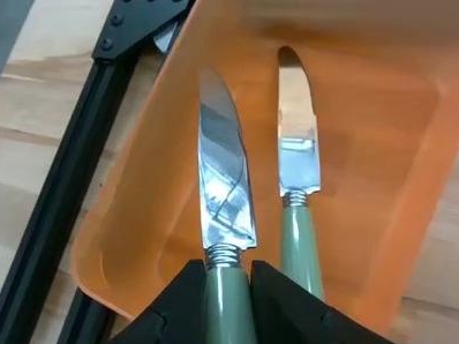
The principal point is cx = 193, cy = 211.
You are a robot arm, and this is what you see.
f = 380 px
Identify the blade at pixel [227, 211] and give its position relative to the camera as x, y, z in meters, using the axes x right, y down, z forward. Answer: (0.009, 0.000, 0.104)
